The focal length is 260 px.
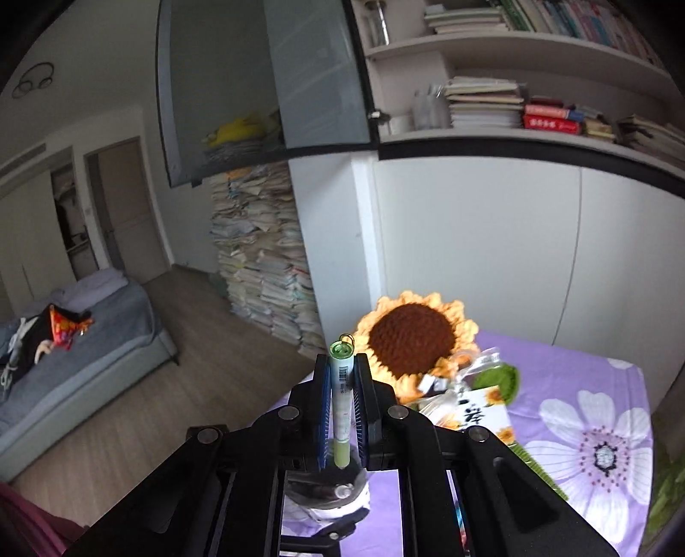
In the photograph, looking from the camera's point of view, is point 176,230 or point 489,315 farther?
point 176,230

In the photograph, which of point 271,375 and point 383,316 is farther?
point 271,375

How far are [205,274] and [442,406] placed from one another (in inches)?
111.45

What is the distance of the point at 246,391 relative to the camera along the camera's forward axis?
1064 mm

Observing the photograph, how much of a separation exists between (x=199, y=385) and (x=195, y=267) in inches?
79.81

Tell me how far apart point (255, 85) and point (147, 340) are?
1.271m

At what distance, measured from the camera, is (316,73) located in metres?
0.431

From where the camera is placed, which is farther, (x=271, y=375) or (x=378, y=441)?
(x=271, y=375)

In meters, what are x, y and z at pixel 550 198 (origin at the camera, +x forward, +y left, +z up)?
(0.398, -0.442, 0.199)

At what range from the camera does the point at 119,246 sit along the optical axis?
2564 mm

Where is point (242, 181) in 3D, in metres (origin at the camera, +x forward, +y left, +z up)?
(1.052, 0.435, 0.500)

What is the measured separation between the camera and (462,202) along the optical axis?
0.537 metres

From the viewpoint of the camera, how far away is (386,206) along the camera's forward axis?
66.5 cm

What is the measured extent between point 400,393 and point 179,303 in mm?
2297

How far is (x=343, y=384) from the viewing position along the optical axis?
11.7 cm

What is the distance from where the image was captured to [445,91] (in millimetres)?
464

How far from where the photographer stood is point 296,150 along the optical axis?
0.437m

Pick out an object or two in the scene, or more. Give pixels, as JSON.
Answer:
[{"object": "bed", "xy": [77, 343]}]
